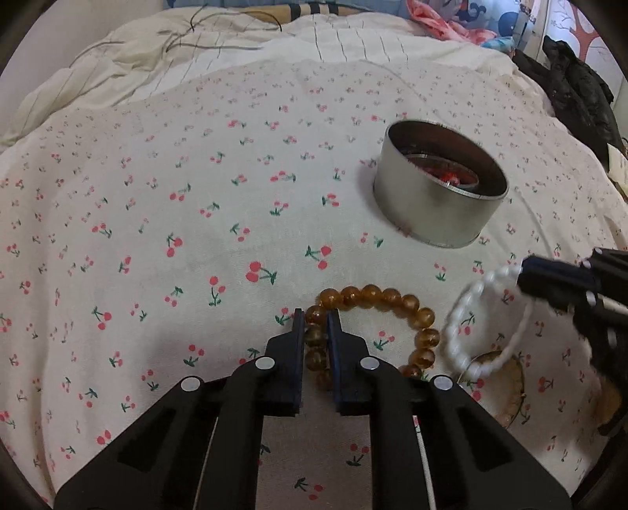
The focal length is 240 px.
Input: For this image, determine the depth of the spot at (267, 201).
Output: Depth: 158 mm.
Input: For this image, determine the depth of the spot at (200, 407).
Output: Depth: 58 mm.
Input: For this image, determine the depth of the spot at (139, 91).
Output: Depth: 323 mm.
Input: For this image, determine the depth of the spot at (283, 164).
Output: Depth: 180 mm.
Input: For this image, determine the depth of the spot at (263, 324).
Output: Depth: 123 mm.
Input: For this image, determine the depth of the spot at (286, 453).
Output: Depth: 87 mm.
